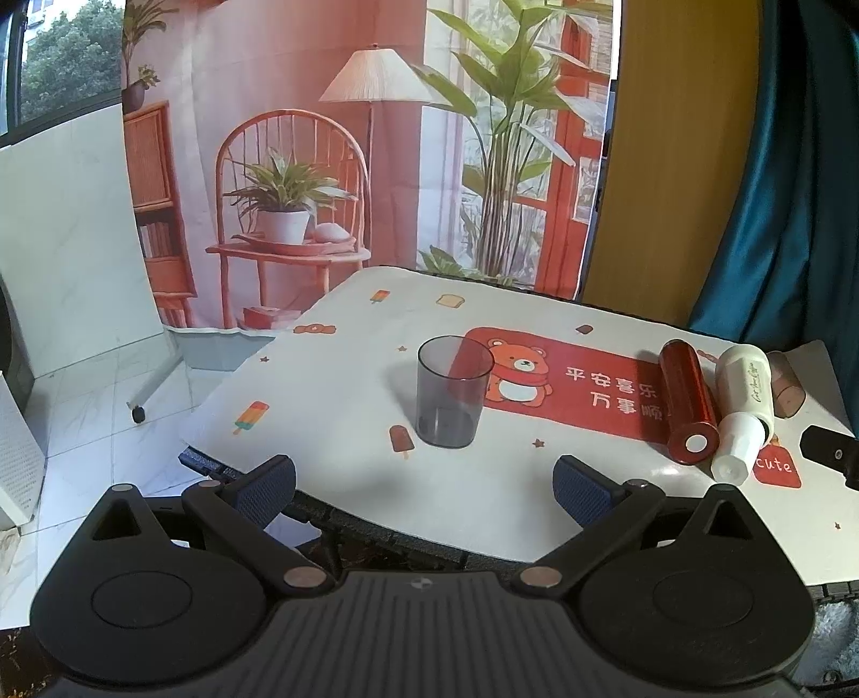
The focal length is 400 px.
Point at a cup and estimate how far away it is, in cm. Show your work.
Position in the image: (460, 362)
Opposite edges: (438, 445), (460, 336)
Span in pixels = √((460 - 438)² + (445 - 336)²) = 111 px
Real span ≈ 10.4 cm
Depth = focal length × real span / span in pixels = 400 × 10.4 / 111 = 37.5 cm
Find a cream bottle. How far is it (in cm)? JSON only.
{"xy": [744, 393], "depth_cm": 35.7}
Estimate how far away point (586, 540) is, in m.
0.069
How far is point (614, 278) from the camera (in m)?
0.767
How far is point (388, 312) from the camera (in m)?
0.589
